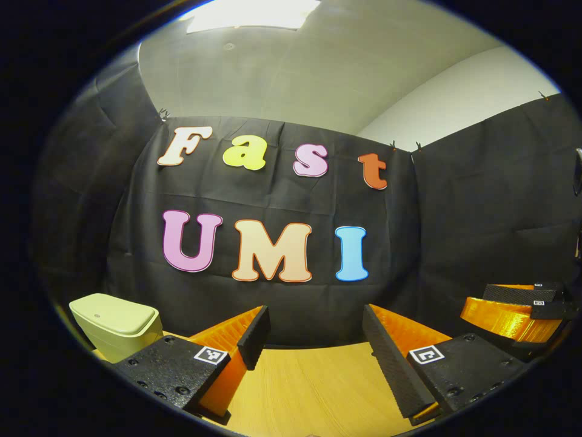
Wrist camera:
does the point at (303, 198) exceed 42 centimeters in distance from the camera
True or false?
True
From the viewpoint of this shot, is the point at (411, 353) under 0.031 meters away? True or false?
False
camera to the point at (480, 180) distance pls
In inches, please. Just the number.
21
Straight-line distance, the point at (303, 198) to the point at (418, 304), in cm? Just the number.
80
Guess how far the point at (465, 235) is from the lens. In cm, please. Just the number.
58
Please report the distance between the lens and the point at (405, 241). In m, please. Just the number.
0.77
